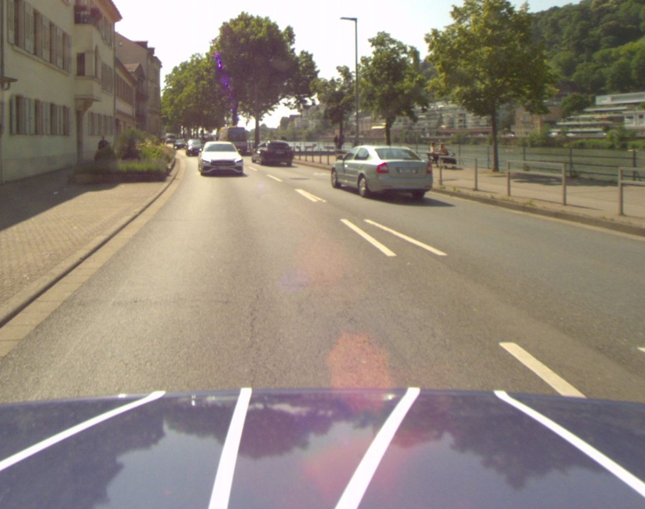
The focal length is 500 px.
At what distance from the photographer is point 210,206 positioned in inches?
477

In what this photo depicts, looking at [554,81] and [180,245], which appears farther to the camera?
[554,81]

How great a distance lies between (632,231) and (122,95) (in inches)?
1554

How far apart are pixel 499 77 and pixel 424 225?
33.5 ft

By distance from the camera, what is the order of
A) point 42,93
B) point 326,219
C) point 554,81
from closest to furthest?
point 326,219 → point 42,93 → point 554,81

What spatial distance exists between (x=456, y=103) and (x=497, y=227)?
11448 millimetres

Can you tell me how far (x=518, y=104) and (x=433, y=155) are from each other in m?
4.86

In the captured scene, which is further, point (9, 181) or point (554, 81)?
point (554, 81)

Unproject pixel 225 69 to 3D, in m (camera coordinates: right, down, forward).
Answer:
(-10.24, -19.39, 49.37)

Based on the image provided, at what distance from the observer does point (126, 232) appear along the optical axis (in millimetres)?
8642

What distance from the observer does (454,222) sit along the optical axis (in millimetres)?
11897

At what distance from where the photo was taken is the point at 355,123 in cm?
2309

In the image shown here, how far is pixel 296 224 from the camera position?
10387mm

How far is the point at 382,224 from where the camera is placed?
11.0 m

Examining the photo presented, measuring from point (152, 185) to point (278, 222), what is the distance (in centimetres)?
782

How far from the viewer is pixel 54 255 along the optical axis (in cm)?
673

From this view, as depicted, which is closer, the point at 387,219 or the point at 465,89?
the point at 387,219

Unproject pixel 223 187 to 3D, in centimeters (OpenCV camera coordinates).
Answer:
(-339, -225, 1657)

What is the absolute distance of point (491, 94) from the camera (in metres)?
19.4

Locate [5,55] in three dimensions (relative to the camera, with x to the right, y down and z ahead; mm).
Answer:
(-11017, -6730, 14874)

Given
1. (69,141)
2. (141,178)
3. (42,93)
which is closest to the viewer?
(141,178)

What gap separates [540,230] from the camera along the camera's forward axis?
11233mm

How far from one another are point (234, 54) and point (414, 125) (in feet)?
84.9
